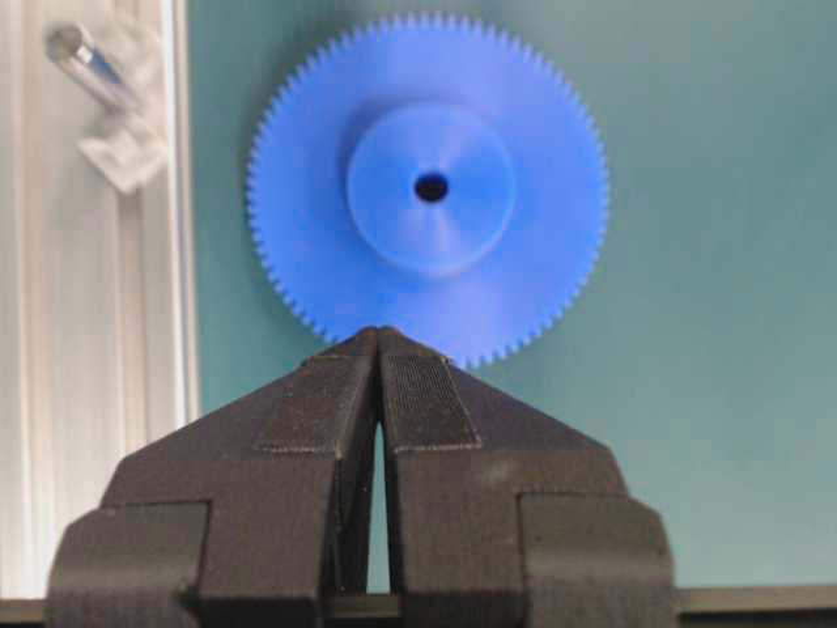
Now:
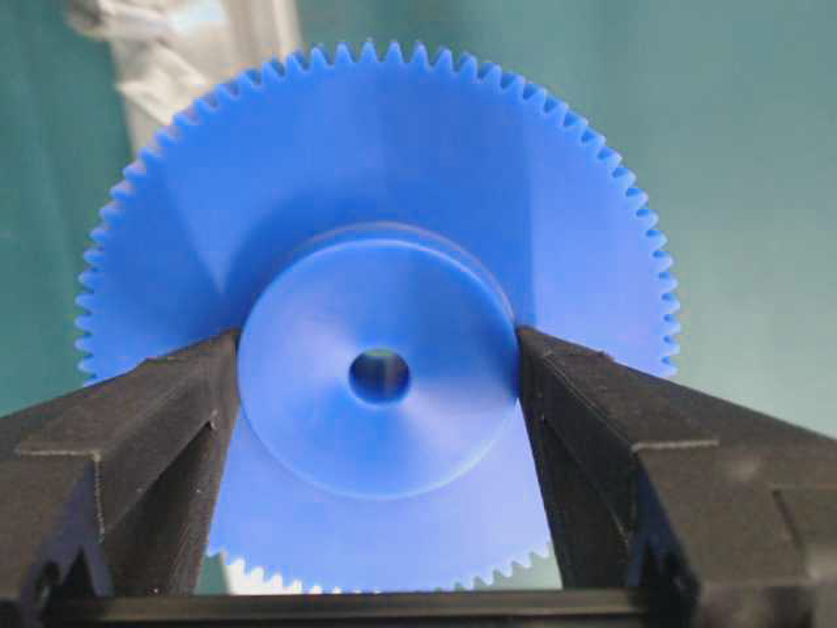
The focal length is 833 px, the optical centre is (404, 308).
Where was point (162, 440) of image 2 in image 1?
on the gripper
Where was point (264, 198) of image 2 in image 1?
out of view
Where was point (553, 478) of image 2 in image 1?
on the gripper
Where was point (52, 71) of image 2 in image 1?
out of view
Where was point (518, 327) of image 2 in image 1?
moved
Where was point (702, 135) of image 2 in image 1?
out of view
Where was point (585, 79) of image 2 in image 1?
out of view
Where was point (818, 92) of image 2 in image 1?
out of view
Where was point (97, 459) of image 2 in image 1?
on the gripper
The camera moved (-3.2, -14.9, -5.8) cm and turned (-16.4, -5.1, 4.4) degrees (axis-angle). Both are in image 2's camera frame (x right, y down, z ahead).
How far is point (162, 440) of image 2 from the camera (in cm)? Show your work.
Same point in image 1: it moves with the camera, so can't triangulate
Estimated depth: about 12.9 cm
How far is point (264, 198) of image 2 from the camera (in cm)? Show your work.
Same point in image 1: out of view, so can't triangulate
Estimated depth: about 16.8 cm
